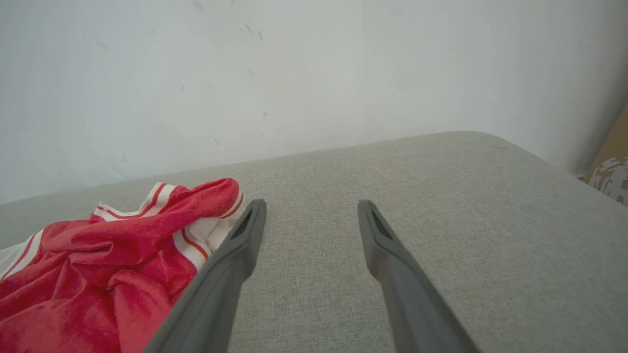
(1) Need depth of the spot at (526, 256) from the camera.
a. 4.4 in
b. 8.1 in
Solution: b.
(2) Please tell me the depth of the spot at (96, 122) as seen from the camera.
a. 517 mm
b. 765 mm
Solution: a.
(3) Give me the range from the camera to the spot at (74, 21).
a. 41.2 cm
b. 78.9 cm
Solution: a.
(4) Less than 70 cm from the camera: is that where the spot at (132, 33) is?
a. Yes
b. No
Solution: a.
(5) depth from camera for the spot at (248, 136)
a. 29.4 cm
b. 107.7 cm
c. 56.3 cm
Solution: c.
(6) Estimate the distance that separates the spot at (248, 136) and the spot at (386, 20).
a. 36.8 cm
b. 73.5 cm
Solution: a.
